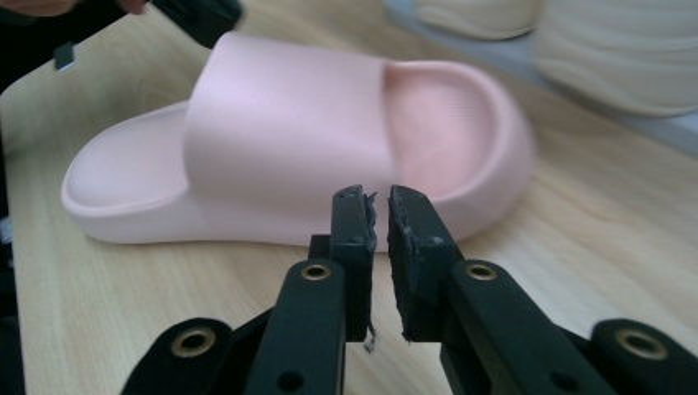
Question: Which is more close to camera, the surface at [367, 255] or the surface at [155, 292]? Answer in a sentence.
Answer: The surface at [367, 255] is nearer the lens.

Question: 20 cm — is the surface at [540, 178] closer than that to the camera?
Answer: yep

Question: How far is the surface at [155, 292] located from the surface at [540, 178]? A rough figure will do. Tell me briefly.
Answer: About 20 cm apart.

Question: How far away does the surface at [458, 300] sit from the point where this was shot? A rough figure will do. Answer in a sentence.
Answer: The depth is 7 cm.

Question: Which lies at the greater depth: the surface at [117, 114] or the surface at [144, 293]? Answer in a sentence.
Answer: The surface at [117, 114] is the more distant one.

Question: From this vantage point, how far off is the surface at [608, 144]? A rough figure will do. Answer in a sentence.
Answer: It's 17 cm away.

